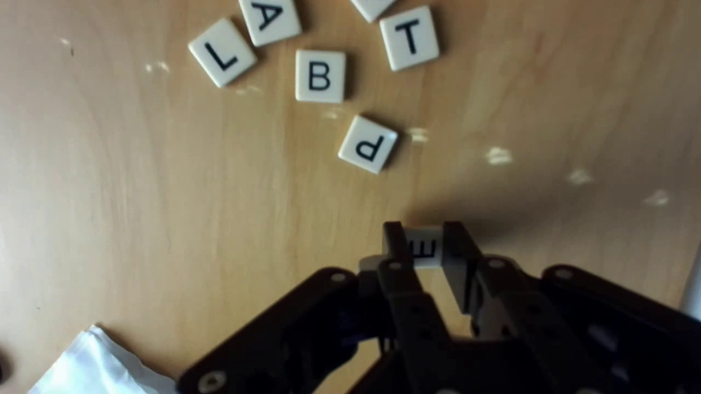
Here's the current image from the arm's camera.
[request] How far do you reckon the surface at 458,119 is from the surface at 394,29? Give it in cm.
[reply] 4.3
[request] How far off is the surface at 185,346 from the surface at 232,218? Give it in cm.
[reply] 7.3
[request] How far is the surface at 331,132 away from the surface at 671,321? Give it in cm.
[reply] 12.3
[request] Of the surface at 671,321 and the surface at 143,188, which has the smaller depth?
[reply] surface at 671,321
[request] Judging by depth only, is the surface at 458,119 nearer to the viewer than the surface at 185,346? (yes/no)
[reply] Yes.
